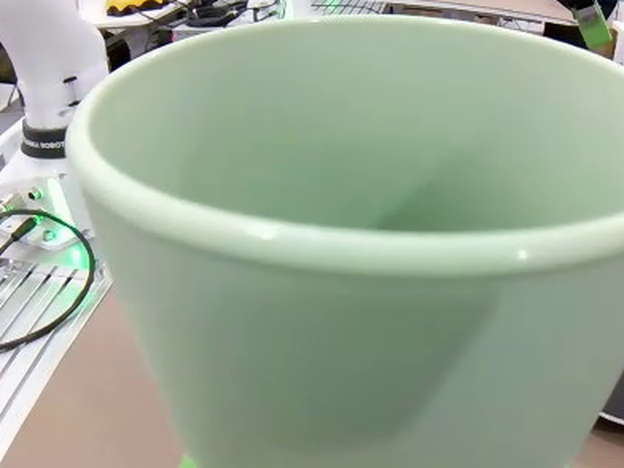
range to the tumbler at (x=389, y=271) (cm) = 4.4
depth at point (x=265, y=180) (cm) = 11.5
distance between the tumbler at (x=389, y=271) and point (x=10, y=378) (cm) = 57.0
point (x=120, y=13) depth (from camera) (cm) = 166.7
point (x=10, y=378) observed depth (cm) = 50.4
farther object (point (x=460, y=56) | point (x=62, y=336)) = point (x=62, y=336)
